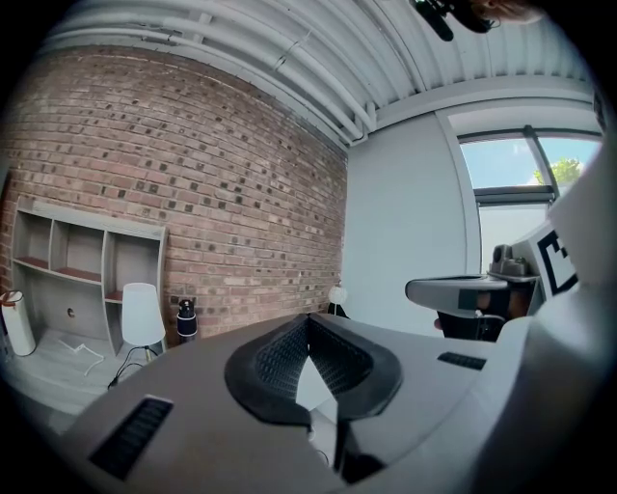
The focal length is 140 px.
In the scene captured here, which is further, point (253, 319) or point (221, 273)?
point (253, 319)

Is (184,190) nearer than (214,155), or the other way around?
(184,190)

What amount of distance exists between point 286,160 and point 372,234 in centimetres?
99.0

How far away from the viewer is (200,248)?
0.645 meters

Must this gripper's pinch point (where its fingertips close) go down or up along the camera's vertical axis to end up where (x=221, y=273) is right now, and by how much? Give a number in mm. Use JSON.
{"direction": "down", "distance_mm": 99}

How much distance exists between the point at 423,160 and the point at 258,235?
1.586 meters

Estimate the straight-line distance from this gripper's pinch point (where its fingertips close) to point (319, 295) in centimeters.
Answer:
120.5

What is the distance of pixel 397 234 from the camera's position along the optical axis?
116.4cm

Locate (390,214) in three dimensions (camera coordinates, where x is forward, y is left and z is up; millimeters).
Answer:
(1221, -754, 285)

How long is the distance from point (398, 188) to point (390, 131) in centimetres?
77.3

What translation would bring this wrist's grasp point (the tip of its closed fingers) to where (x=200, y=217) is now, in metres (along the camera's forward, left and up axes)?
(0.531, 0.567, 0.198)

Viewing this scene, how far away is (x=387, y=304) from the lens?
1.124 meters

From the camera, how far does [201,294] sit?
0.641m

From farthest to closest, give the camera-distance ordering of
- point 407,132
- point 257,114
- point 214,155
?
point 407,132 > point 257,114 > point 214,155

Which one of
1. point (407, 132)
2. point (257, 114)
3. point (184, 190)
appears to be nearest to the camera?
point (184, 190)

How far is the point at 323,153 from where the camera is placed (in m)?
1.291

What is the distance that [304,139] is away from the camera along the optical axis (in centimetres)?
112.2

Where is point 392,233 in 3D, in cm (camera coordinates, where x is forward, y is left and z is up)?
(119.3, -75.0, 11.3)

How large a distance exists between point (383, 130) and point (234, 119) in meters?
1.583

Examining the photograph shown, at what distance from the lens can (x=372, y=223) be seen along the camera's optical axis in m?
1.327

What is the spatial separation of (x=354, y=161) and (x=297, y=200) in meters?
1.014

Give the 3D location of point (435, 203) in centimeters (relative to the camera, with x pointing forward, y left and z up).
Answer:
(97.4, -106.4, 35.9)

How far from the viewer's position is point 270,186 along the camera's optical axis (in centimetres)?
91.8

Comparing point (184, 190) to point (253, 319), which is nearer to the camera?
point (184, 190)

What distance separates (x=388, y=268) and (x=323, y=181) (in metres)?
0.978

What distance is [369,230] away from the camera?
52.53 inches

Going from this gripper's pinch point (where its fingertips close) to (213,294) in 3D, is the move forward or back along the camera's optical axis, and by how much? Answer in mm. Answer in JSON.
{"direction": "forward", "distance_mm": 575}
